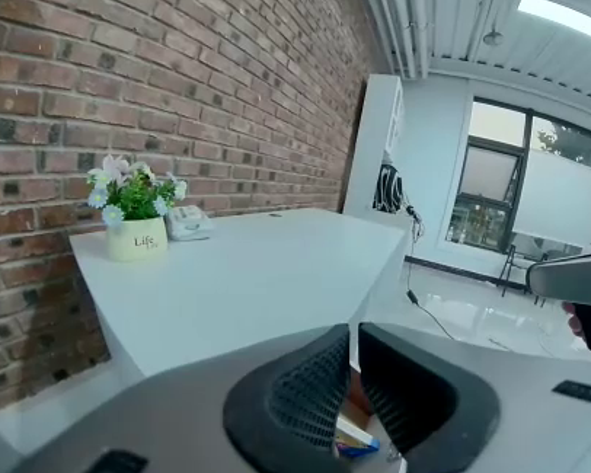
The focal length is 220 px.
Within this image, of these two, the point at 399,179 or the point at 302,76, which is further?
the point at 399,179

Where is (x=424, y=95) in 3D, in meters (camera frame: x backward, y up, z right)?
(-2.194, 1.847, 1.585)

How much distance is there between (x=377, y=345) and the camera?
88 mm

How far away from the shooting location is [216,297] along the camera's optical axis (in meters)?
0.346

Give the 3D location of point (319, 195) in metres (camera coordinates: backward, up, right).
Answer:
(-1.487, 0.279, 0.159)

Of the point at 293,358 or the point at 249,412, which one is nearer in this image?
the point at 249,412

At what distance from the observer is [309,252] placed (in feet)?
1.977

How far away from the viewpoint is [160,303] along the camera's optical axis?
306mm

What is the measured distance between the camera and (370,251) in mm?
693

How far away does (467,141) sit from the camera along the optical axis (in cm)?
219.6

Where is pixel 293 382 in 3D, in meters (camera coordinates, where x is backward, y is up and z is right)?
(-0.072, -0.051, -0.003)

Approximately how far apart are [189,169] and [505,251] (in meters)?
3.539

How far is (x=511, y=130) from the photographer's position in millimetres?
1865

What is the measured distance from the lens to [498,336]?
3.980 feet

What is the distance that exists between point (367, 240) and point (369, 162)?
106.1 cm

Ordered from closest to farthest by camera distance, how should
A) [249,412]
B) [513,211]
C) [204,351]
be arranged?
1. [249,412]
2. [204,351]
3. [513,211]

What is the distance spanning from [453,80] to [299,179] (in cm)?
269.8

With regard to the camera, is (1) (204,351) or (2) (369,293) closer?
(1) (204,351)

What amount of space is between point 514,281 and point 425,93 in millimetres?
2835

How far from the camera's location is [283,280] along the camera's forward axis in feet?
1.428

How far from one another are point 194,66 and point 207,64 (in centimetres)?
4.8

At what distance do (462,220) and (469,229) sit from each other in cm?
16.6

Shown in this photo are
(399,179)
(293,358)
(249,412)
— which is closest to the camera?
(249,412)
